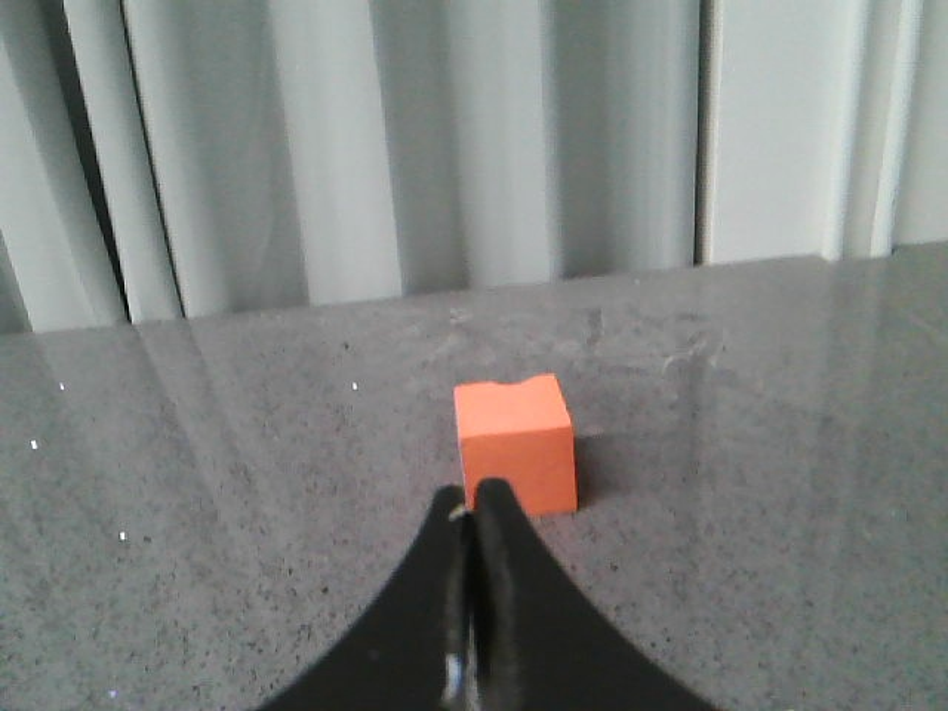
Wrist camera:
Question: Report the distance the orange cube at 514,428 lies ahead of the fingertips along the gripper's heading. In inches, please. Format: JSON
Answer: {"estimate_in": 9}

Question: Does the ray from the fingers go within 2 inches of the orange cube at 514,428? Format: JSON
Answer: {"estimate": false}

